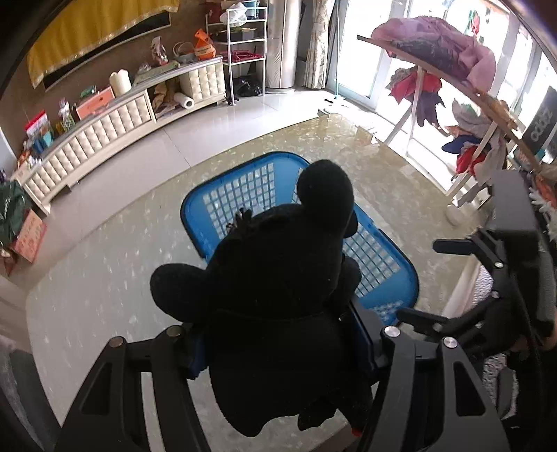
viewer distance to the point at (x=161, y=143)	114.8cm
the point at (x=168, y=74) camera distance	93.7cm
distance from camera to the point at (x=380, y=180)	44.5cm
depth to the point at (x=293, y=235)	8.2cm
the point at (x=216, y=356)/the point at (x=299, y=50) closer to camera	The point at (x=216, y=356)
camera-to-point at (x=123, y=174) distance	100.2cm
